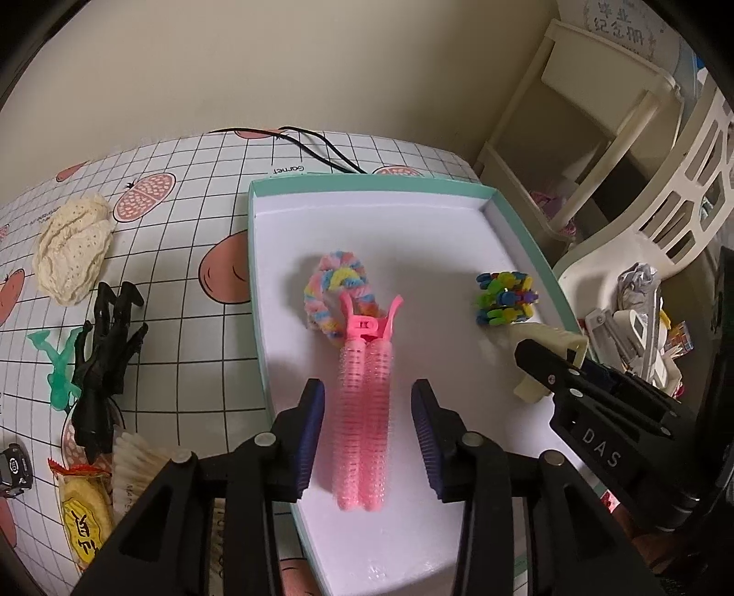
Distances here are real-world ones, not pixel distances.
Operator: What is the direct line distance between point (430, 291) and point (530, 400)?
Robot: It's about 10.3 centimeters.
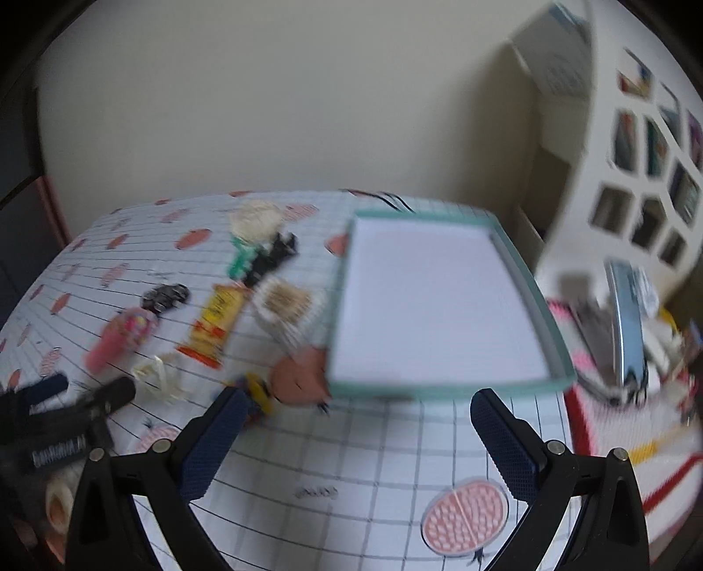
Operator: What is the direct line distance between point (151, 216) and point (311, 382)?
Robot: It's about 64.9 centimeters.
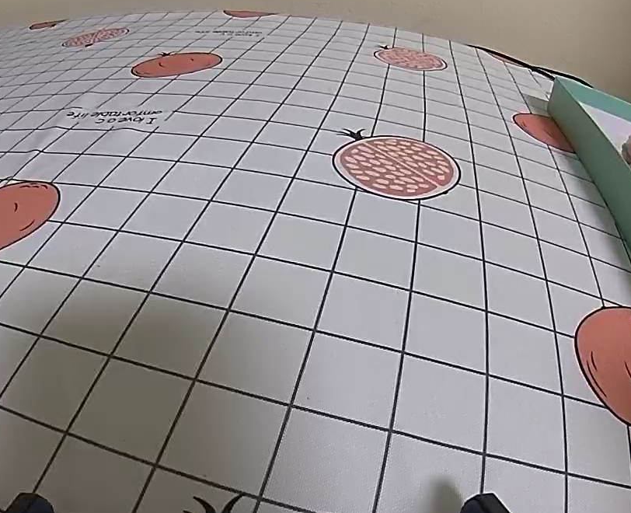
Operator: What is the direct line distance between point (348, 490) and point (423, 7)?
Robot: It's about 56.9 centimeters.
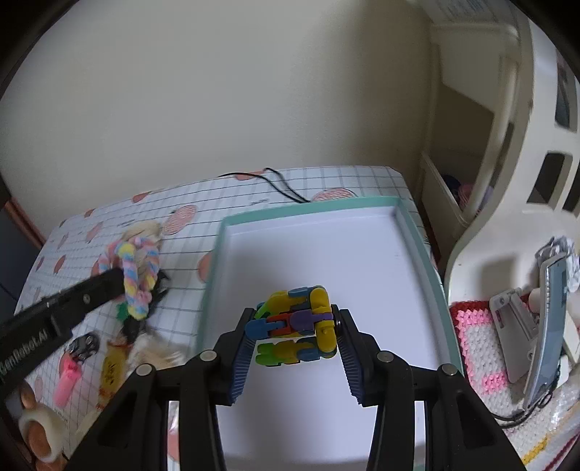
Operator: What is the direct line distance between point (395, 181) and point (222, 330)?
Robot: It's about 33.3 centimeters.
